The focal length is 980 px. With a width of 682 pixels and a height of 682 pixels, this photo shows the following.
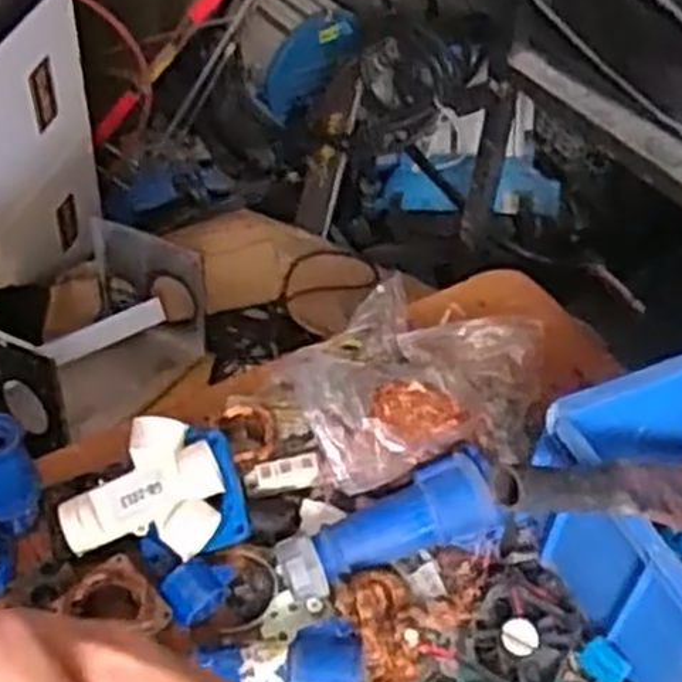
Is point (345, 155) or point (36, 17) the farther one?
point (345, 155)

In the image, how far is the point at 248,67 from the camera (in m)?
2.158

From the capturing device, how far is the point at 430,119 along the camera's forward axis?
1737 mm

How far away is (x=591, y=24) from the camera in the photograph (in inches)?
43.17

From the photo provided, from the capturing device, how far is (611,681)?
86.6 cm

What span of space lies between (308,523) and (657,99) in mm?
591

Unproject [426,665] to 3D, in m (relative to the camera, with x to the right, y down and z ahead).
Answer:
(0.072, 0.279, 0.888)

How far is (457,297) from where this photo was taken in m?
1.206

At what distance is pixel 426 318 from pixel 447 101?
0.650m

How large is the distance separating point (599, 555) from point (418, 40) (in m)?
1.017

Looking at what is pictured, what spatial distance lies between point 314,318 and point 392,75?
0.515 metres

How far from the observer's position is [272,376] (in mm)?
1116

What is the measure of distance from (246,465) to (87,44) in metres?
0.962

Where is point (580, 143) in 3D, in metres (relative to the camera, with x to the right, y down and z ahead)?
(0.478, -0.396, 1.956)

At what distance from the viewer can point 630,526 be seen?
30.90 inches

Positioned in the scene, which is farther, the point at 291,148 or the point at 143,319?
the point at 291,148

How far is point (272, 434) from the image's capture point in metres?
1.002

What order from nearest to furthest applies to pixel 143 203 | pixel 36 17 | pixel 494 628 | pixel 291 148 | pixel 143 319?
1. pixel 494 628
2. pixel 36 17
3. pixel 143 319
4. pixel 143 203
5. pixel 291 148

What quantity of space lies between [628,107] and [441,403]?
43.0cm

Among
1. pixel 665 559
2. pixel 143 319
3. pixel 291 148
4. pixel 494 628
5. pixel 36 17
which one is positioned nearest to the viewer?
pixel 665 559

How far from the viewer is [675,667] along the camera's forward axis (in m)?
0.837

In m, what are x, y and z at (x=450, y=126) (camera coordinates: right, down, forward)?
(0.198, -0.390, 1.763)

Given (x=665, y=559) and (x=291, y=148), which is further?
(x=291, y=148)
